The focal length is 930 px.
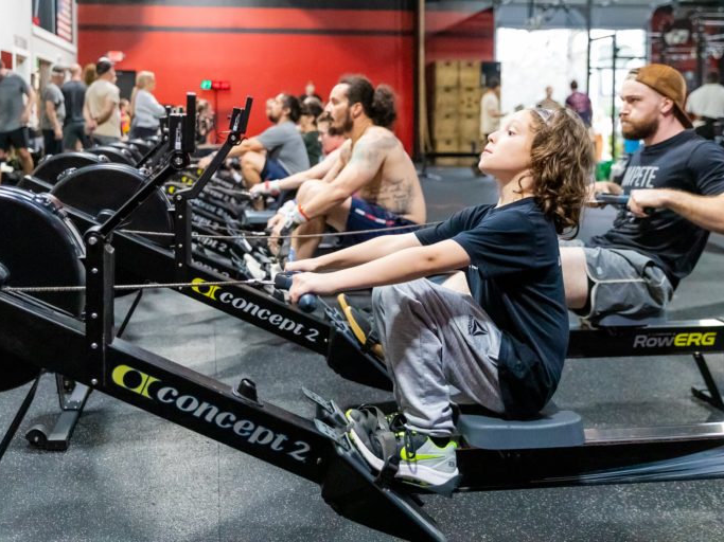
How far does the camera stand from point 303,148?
23.7 feet

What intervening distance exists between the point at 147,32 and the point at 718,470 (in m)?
17.0

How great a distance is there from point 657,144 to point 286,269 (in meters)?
1.73

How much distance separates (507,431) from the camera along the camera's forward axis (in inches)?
85.1

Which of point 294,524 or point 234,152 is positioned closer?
point 294,524

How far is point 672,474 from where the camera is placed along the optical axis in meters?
2.32

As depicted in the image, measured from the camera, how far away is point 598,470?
2256mm

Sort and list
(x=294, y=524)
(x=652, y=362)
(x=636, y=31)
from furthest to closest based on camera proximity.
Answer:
(x=636, y=31) → (x=652, y=362) → (x=294, y=524)

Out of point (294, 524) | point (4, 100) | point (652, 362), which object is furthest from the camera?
point (4, 100)

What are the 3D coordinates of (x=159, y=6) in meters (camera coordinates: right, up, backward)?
(-3.87, 5.05, -17.78)

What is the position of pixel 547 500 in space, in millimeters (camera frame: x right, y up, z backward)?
(542, -670, -2709)

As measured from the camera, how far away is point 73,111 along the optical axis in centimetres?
1088

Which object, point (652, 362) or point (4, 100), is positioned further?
point (4, 100)

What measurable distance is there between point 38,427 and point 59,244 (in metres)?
0.99

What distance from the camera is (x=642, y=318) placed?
3.35m

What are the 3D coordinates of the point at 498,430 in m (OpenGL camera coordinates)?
(0.32, -0.37, -2.17)

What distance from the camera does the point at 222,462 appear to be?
2992 millimetres

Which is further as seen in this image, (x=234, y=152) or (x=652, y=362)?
(x=234, y=152)

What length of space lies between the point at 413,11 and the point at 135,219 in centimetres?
1571

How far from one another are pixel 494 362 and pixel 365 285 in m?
0.40

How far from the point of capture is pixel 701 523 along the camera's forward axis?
254 centimetres

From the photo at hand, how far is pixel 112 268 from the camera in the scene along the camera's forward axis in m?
2.07

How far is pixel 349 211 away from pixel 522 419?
97.7 inches
